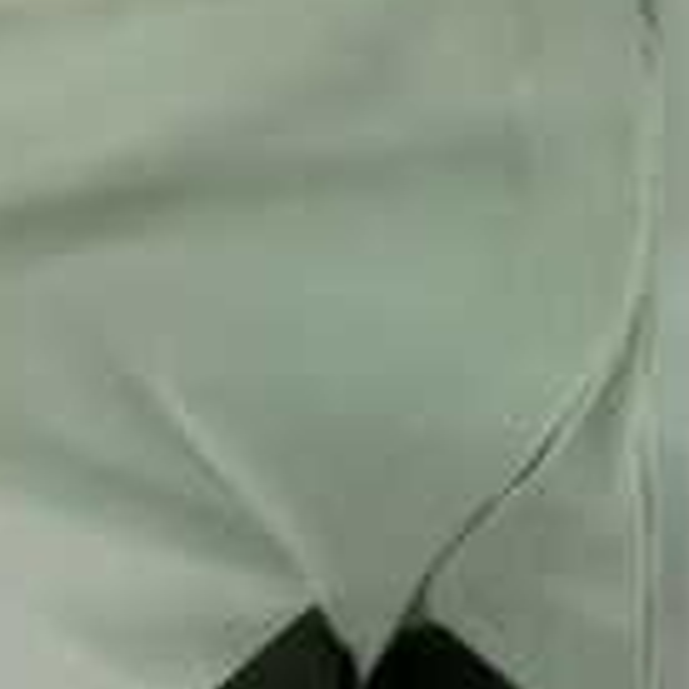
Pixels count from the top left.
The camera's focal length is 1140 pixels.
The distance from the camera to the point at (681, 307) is 20 centimeters.
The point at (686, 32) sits 18 centimeters from the camera.
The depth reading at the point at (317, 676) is 15 centimeters.
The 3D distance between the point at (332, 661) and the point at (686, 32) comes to 11 centimeters.
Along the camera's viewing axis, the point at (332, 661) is 16 centimeters out.
